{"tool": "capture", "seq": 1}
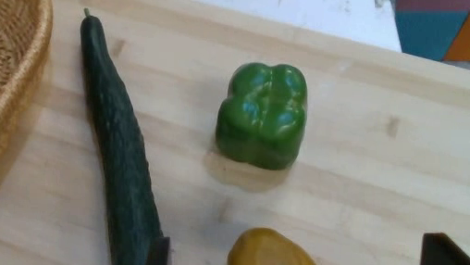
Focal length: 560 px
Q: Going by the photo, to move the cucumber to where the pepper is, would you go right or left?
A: right
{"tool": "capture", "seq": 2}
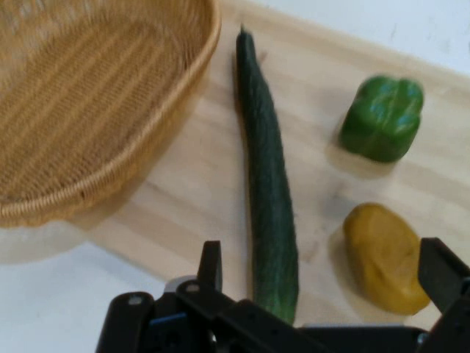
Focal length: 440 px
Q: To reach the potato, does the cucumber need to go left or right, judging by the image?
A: right
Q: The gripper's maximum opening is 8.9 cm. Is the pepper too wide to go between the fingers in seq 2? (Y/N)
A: N
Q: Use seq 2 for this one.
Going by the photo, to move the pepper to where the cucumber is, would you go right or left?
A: left
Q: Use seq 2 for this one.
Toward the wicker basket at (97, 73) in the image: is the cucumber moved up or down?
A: up
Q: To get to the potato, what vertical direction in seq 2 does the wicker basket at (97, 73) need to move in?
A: down
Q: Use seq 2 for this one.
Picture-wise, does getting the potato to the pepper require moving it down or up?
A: up
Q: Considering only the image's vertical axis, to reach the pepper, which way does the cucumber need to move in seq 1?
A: up
